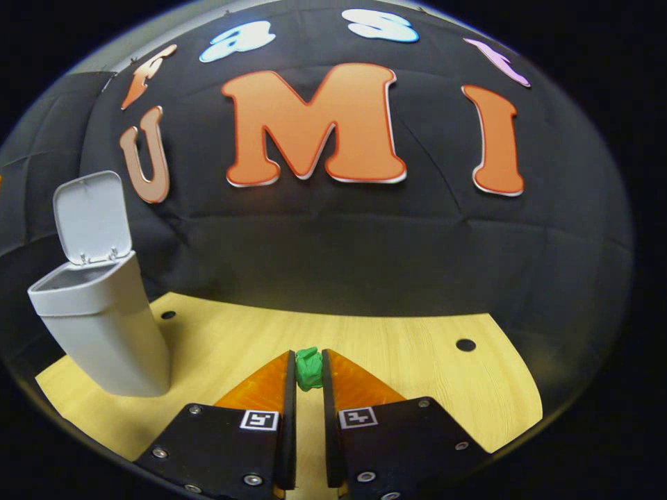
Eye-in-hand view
Can you see the desktop? Return a boolean.
Answer: True
Where in the image do you see the green crumpled paper, and how far from the camera (in metres)?
Answer: [309, 369], 0.116 m
